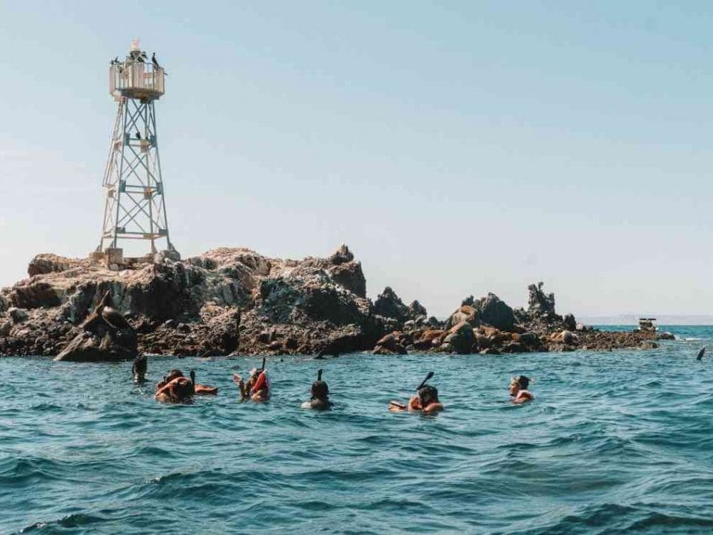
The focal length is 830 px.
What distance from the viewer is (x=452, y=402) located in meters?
27.7

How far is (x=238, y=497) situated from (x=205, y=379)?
2329cm

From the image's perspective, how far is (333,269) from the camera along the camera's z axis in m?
73.0

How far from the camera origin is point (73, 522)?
11.8 m

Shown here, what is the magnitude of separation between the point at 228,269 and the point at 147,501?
5578 cm

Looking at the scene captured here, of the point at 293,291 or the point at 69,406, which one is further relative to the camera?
the point at 293,291

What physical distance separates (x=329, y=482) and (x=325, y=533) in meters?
3.29

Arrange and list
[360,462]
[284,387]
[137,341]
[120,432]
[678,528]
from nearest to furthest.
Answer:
[678,528]
[360,462]
[120,432]
[284,387]
[137,341]

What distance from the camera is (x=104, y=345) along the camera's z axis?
158 ft

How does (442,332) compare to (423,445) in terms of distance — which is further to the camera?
(442,332)

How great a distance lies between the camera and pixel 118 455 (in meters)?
17.0

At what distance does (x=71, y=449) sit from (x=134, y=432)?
2377 millimetres

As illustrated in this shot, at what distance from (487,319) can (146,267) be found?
28.7m

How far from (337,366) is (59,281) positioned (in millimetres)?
29561

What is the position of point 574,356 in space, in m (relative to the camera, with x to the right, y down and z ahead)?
(14.78, 6.05, 56.52)

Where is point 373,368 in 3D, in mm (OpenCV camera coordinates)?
(901, 5437, 44602)

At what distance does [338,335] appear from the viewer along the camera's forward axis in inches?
2318

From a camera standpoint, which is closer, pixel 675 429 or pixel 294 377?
pixel 675 429

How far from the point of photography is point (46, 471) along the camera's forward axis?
50.8 ft

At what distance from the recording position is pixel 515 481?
578 inches

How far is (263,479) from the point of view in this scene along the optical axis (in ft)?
48.6

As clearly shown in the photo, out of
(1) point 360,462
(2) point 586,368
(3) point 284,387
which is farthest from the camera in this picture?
(2) point 586,368

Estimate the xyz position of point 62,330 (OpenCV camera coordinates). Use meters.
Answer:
(-20.96, 4.49, 59.02)
